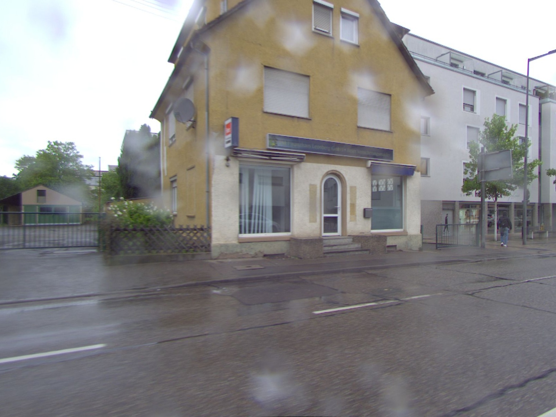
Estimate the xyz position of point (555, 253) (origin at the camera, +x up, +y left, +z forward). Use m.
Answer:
(-1.70, -10.79, 12.56)

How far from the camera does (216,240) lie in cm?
1046

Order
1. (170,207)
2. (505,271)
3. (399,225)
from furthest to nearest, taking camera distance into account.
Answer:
(170,207) > (399,225) > (505,271)

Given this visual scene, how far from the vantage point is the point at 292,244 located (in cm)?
1124

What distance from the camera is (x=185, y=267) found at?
9.48 meters

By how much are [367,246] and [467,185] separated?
15.0 metres

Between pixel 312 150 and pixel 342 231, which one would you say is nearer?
pixel 312 150

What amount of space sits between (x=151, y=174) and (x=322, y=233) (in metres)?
19.1

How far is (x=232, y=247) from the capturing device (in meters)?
10.7

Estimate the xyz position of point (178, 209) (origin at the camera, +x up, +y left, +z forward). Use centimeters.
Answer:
(-5, 415, 1465)

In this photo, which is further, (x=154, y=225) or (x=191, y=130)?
(x=191, y=130)

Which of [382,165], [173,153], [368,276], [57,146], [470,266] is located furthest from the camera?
[57,146]

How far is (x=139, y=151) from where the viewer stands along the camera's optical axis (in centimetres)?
2718

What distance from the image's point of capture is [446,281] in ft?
25.2

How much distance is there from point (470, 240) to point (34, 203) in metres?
52.2

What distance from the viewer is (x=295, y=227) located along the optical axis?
11698 mm

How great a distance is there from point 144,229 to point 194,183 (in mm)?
2857

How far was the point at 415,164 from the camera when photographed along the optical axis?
14.3m

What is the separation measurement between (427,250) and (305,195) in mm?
5830

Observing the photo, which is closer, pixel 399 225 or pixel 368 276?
pixel 368 276

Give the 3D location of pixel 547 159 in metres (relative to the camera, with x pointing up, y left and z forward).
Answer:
(4.92, -28.31, 34.06)

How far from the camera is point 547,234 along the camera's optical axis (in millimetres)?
25459

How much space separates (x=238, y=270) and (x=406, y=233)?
24.5 ft
